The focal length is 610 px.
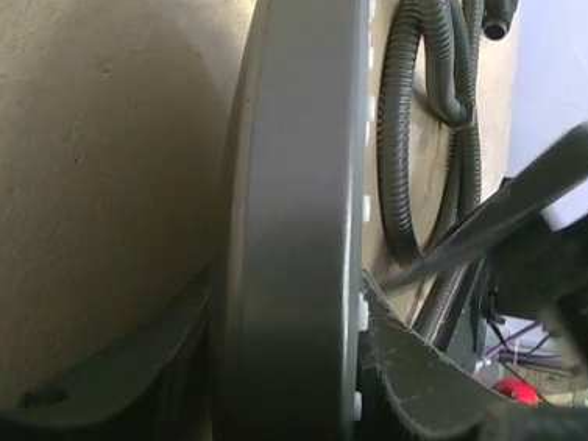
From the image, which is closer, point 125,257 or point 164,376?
point 164,376

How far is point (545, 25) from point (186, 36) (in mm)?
870

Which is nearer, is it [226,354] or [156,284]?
[226,354]

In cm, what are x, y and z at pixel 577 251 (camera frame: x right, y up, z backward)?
(13.7, -1.5, -28.8)

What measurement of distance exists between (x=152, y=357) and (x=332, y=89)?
0.152ft

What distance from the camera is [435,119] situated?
381 millimetres

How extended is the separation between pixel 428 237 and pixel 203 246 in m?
0.277

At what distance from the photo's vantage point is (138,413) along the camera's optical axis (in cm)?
6.7

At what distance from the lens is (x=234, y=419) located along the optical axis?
0.077 m

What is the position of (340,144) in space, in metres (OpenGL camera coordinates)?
(0.006, 0.010, -0.079)

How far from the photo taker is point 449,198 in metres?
0.434

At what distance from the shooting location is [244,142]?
0.080 m

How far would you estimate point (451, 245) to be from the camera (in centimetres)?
28.8

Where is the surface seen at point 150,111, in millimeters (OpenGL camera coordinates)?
(-30, 23, -127)

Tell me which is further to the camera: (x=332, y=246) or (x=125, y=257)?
(x=125, y=257)

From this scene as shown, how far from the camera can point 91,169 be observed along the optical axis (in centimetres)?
11.4

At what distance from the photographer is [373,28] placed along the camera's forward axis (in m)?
0.256

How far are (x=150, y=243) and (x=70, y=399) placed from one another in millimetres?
63

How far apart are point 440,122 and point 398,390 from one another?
34.2 centimetres

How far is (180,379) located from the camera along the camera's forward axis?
84 mm

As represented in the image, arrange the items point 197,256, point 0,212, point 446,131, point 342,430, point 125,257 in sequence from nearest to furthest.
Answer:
point 342,430 < point 0,212 < point 125,257 < point 197,256 < point 446,131

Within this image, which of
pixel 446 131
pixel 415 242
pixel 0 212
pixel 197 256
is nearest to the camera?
pixel 0 212

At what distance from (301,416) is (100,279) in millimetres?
61
